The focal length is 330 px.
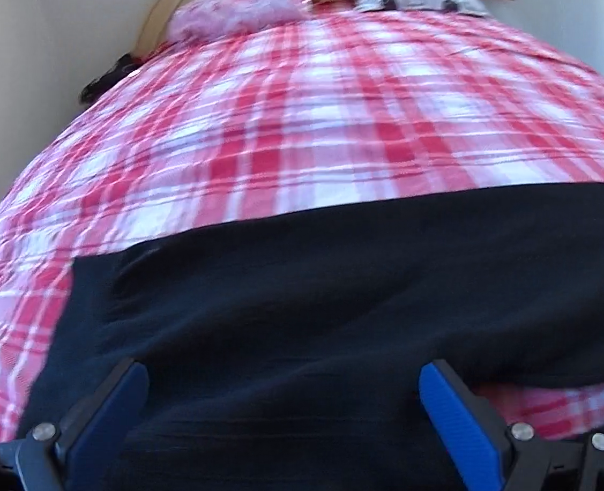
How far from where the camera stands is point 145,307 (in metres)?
0.192

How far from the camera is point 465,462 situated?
0.068 metres

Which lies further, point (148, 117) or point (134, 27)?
point (134, 27)

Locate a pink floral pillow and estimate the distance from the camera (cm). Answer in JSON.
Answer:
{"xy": [243, 4], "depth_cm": 94.5}

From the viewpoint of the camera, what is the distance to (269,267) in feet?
0.640

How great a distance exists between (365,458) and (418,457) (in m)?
0.023

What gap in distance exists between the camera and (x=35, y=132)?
117.2cm

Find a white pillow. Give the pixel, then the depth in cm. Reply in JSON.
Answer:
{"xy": [420, 1], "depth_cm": 100.9}

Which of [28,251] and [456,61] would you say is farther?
[456,61]

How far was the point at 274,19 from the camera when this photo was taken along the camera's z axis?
3.153 ft

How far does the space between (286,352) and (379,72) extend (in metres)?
0.463

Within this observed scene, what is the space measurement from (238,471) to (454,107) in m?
0.410

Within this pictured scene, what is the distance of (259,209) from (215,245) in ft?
0.198

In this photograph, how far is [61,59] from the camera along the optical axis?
1315mm

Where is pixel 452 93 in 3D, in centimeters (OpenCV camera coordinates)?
(20.5, -20.8, 37.8)

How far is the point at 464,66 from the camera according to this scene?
0.466 meters

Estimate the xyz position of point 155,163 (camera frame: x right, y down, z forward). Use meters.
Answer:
(-0.169, -0.098, 0.348)

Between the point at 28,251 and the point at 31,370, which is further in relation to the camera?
the point at 28,251

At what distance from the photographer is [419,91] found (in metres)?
0.389
